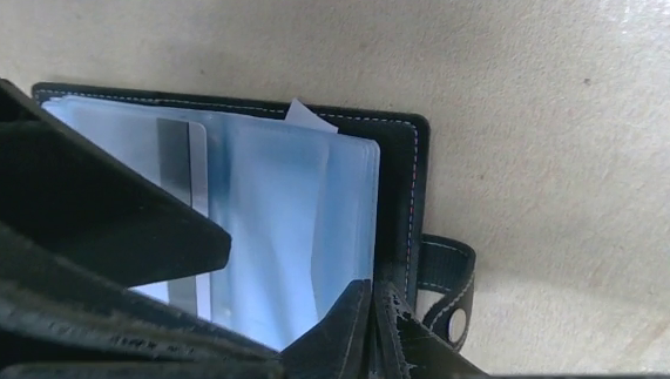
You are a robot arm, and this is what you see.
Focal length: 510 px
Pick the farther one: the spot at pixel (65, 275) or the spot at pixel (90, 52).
spot at pixel (90, 52)
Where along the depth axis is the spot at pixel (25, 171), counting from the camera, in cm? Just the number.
13.1
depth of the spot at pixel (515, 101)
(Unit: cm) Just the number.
15.1
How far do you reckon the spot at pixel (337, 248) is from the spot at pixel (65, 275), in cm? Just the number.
10.2
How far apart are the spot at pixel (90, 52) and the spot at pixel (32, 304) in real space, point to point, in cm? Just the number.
16.3
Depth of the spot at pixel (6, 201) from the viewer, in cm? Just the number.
13.1
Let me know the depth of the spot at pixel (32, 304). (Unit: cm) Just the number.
6.4
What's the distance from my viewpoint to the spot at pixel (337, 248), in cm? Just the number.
16.8
